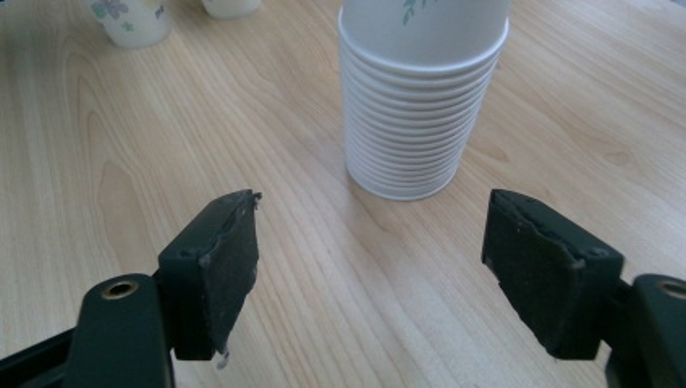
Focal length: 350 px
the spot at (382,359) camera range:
16.6 centimeters
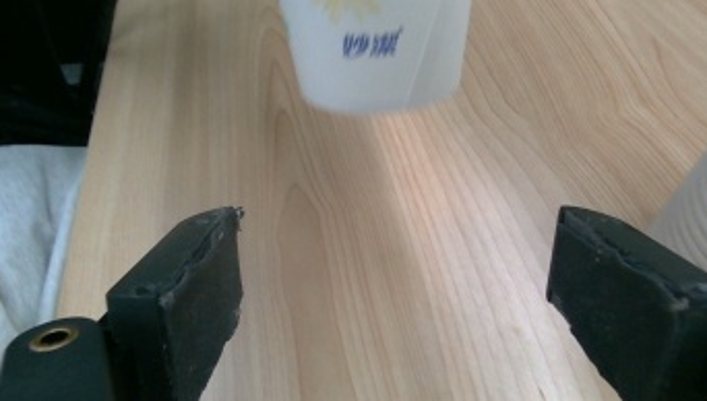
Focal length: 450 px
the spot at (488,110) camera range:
24.9 centimeters
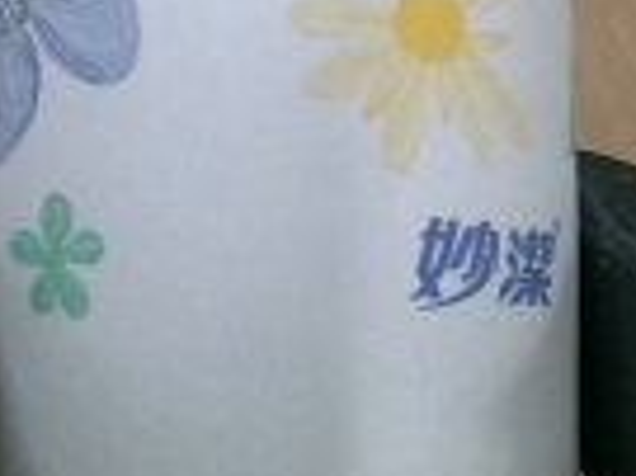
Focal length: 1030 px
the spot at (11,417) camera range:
7.7 centimeters
